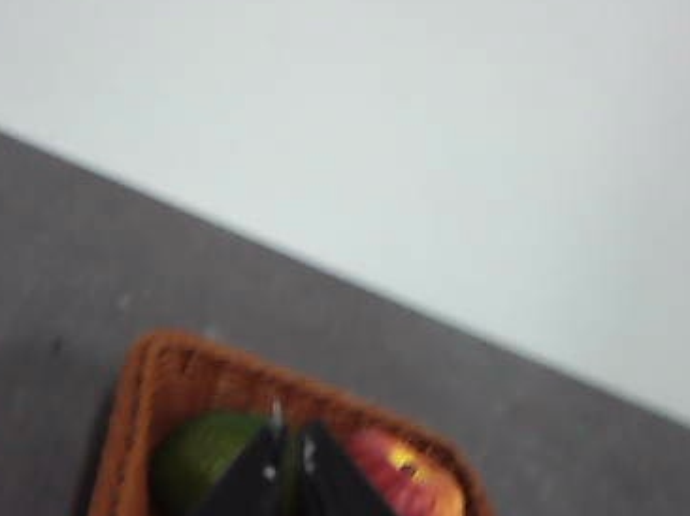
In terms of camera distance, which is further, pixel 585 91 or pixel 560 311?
pixel 560 311

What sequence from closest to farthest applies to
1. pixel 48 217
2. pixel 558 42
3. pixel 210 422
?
pixel 210 422, pixel 48 217, pixel 558 42

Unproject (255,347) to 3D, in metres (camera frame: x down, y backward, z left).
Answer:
(0.064, -0.608, 0.064)

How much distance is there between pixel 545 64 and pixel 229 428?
477mm

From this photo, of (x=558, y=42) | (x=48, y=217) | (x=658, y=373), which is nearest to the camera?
(x=48, y=217)

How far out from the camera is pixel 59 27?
68.3 centimetres

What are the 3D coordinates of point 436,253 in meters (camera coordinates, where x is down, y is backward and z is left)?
(-0.004, -0.803, -0.085)

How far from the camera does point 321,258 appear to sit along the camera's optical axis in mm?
795

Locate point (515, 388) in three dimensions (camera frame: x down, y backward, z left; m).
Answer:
(0.117, -0.779, -0.152)

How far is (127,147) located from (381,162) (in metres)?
0.223

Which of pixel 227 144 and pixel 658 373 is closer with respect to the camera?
pixel 227 144

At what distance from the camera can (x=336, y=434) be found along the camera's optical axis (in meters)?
0.458

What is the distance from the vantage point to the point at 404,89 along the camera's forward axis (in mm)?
731

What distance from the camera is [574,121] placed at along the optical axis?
757 millimetres

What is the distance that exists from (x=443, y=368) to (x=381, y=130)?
213 millimetres

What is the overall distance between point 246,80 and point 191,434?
0.406 m

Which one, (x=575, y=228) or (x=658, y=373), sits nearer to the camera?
(x=575, y=228)

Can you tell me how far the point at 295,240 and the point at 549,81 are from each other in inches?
10.30

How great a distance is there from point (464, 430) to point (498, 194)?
230 millimetres

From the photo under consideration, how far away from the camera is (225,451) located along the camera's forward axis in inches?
14.81

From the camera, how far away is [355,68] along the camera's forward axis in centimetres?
72.0

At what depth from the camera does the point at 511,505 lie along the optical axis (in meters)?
0.595

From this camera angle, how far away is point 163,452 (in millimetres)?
382
